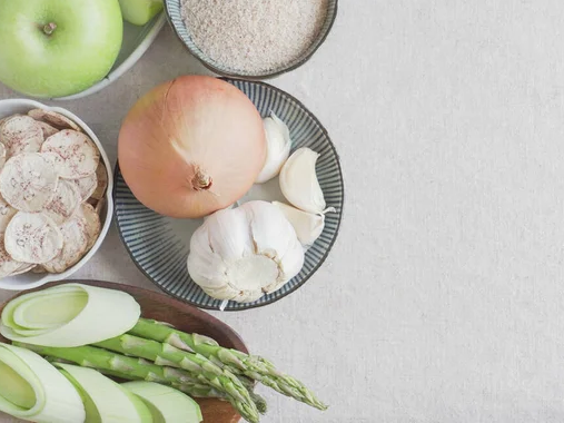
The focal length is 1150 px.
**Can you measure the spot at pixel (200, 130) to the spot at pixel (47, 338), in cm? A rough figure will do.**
15 centimetres

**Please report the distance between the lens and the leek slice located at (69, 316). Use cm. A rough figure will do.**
64 centimetres

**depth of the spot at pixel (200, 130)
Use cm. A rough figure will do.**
60 centimetres

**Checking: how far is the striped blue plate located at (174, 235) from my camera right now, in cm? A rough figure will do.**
67 centimetres

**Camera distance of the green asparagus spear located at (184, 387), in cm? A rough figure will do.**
65 centimetres

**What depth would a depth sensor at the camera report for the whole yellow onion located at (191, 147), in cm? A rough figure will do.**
60 centimetres

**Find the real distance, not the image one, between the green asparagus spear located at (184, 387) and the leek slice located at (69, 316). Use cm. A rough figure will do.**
8 centimetres

